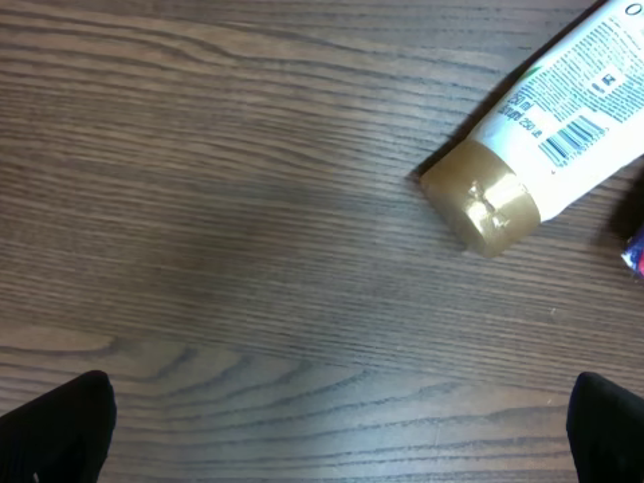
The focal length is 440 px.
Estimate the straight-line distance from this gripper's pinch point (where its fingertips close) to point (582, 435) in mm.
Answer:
51

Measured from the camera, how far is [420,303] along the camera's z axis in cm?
22.4

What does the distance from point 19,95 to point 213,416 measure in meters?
0.193

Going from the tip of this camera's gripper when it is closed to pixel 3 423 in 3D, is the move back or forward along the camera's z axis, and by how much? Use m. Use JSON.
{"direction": "back", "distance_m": 0.021}

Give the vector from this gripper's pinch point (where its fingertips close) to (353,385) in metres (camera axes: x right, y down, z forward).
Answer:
(0.015, 0.043, 0.138)

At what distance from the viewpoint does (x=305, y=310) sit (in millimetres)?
228

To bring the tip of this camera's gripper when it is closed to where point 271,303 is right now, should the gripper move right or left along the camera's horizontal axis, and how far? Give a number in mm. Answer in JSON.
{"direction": "left", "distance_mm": 28}

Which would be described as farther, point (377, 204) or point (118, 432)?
point (118, 432)

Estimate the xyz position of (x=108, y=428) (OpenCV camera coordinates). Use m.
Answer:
(-0.047, 0.042, 0.097)

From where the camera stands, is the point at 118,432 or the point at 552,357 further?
the point at 118,432

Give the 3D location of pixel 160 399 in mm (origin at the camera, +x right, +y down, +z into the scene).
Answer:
(-89, 87, 241)

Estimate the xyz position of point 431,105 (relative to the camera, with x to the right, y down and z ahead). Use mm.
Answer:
(53, -66, 209)

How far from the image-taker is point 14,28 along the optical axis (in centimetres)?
21.4

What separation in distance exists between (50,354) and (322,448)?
158 mm

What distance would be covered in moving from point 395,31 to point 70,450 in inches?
7.95

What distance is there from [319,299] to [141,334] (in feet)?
0.322

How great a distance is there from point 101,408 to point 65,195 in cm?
16.7

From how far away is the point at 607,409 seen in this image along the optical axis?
75mm

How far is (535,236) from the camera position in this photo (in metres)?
0.215

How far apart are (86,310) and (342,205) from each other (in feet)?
0.485

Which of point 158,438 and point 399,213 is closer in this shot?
point 399,213

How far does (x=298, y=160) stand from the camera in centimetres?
21.6

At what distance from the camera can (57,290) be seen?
0.769 feet

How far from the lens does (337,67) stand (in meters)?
0.209

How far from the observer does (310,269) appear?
0.737 ft
